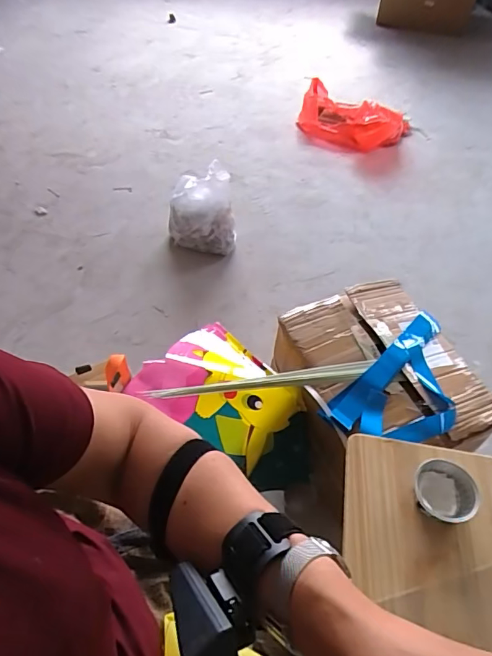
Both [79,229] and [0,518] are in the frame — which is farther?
[79,229]

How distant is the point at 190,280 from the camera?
170.6 centimetres

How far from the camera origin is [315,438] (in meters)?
1.15

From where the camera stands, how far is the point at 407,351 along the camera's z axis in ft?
3.40

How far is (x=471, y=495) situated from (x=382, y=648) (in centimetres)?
49.6

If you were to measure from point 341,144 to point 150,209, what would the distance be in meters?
1.06

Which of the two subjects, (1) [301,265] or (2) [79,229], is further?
(2) [79,229]

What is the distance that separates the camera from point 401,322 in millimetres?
1099

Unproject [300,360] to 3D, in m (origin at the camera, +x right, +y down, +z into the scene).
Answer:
(0.121, 0.072, 1.027)

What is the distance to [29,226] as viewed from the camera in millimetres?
1736

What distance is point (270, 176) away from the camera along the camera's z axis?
2.07 meters

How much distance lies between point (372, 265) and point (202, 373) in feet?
3.01

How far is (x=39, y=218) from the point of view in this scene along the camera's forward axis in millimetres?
1822

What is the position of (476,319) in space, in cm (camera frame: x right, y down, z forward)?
(79.2, -2.9, 159.9)

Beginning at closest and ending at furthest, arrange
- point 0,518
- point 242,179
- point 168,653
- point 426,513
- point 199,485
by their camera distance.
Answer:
1. point 0,518
2. point 199,485
3. point 168,653
4. point 426,513
5. point 242,179

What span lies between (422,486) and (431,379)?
398 millimetres

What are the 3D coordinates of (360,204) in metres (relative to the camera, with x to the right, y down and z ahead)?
(0.476, -0.514, 1.927)

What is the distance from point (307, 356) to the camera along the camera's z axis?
1.02 m

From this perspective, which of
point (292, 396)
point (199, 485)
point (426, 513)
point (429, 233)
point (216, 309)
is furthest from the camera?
point (429, 233)

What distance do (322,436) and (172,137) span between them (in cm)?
169.8

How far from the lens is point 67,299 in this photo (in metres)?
1.59

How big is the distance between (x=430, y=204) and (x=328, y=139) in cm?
65.2

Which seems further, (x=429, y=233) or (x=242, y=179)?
(x=242, y=179)
